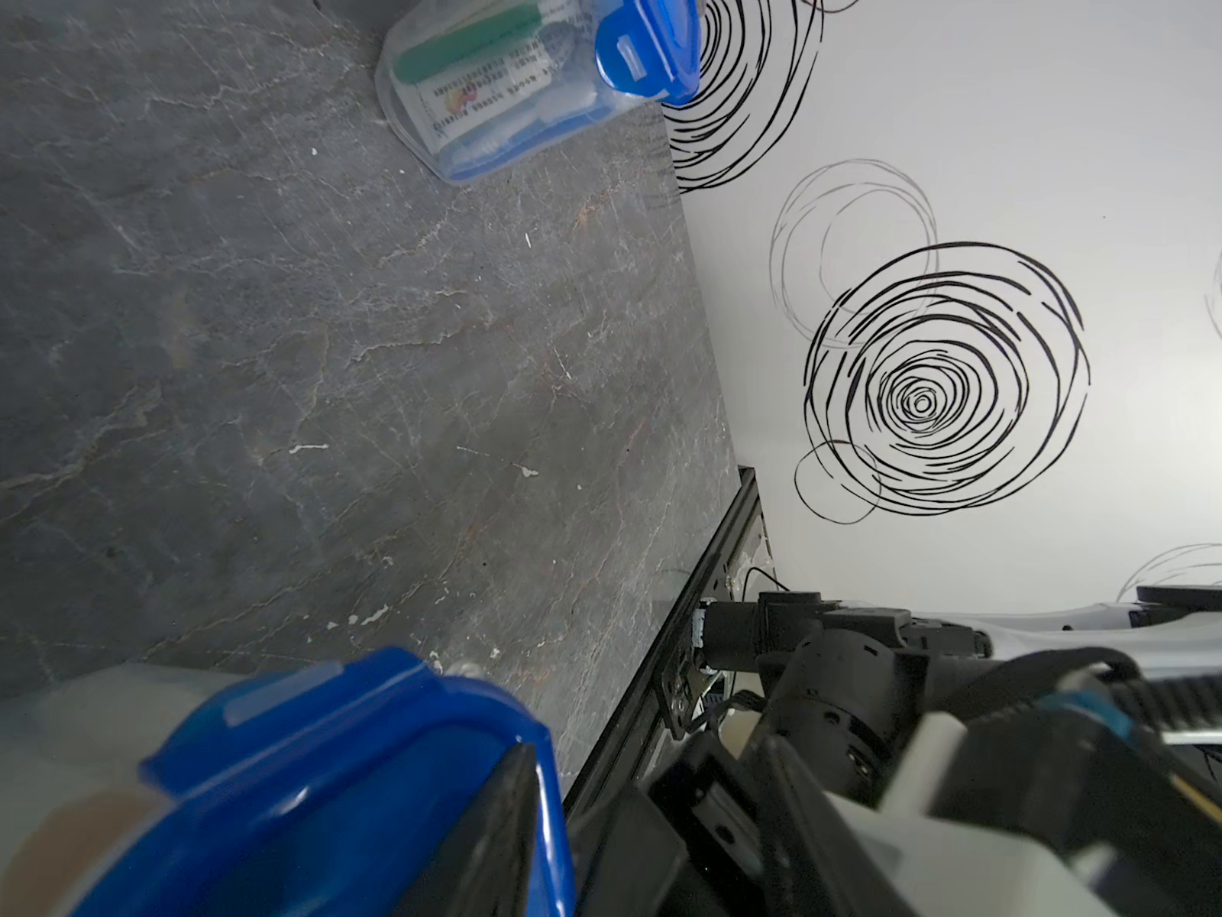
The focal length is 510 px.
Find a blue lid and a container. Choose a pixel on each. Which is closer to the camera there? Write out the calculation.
Blue lid: pixel (646, 43), depth: about 20.4 cm
Container: pixel (493, 74), depth: about 23.2 cm
Compare the depths: 20.4 < 23.2
Answer: blue lid
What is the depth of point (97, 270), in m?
0.16
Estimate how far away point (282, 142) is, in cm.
21.3
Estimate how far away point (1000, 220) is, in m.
0.56
